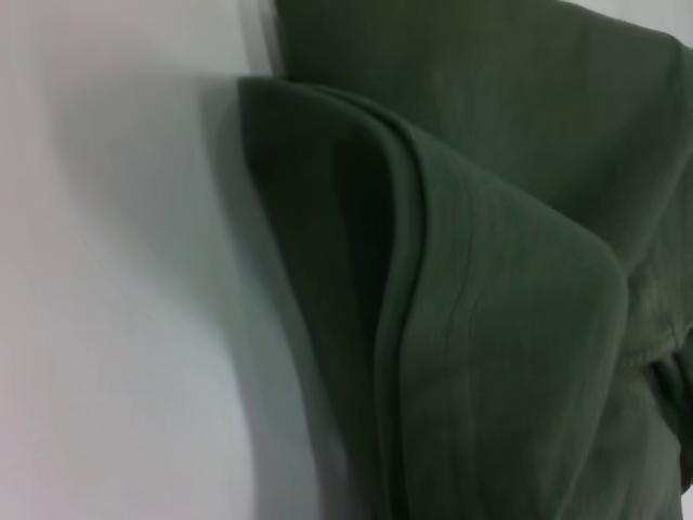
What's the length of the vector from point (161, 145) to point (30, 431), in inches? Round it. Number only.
3
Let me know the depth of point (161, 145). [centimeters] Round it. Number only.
16
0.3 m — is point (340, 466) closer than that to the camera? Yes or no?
Yes.
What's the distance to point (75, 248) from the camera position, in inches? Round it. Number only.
6
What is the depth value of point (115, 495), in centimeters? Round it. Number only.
14
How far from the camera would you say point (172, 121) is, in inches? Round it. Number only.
6
